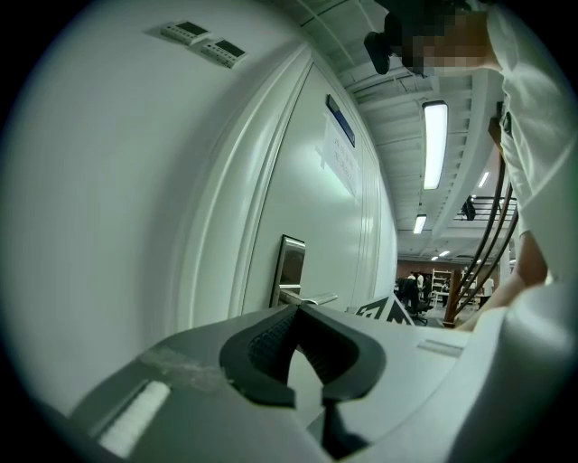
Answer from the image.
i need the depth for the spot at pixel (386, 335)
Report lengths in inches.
Looking through the camera, the spot at pixel (386, 335) is about 2 inches away.
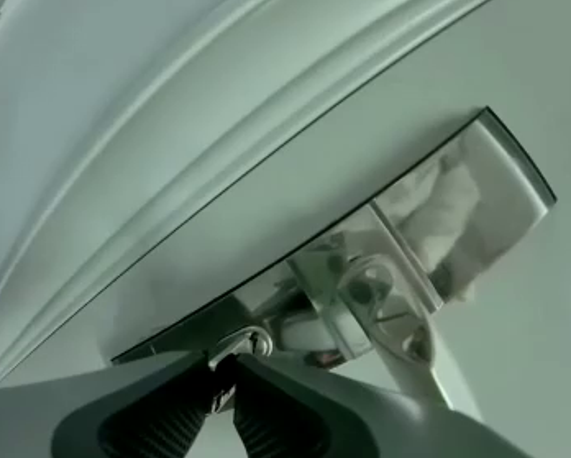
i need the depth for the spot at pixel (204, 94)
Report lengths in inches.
Looking through the camera, the spot at pixel (204, 94) is about 6 inches away.
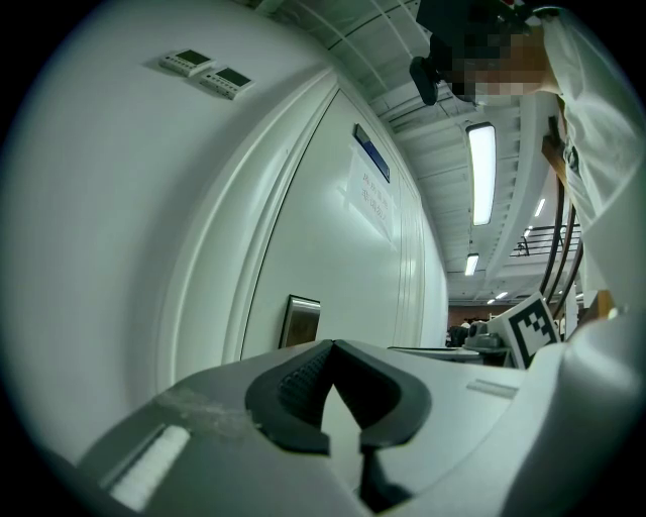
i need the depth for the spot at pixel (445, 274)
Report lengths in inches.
Looking through the camera, the spot at pixel (445, 274) is about 105 inches away.
